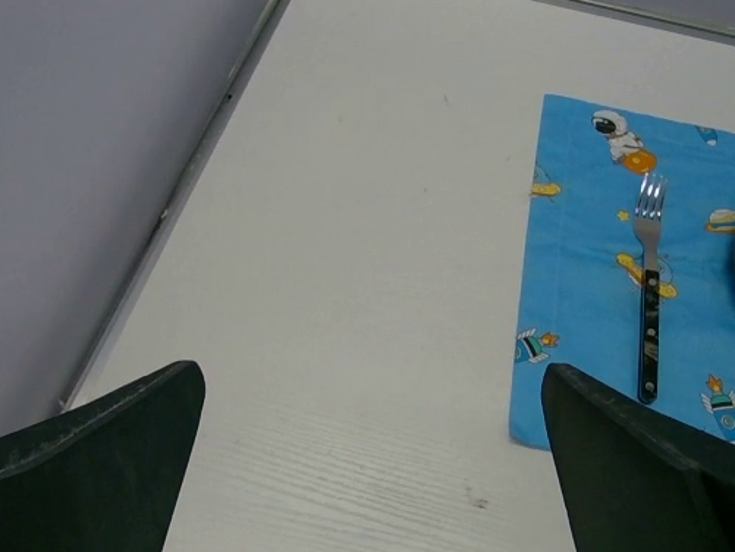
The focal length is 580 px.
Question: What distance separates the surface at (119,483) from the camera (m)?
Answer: 0.105 m.

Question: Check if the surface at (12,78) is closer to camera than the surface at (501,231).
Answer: Yes.

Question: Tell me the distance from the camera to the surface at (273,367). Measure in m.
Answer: 0.425 m.

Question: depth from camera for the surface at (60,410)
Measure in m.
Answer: 0.445 m.

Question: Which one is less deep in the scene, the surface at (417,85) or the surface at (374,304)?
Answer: The surface at (374,304).

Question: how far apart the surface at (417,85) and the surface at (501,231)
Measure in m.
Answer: 0.188 m.

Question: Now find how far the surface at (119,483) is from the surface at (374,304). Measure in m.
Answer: 0.353 m.

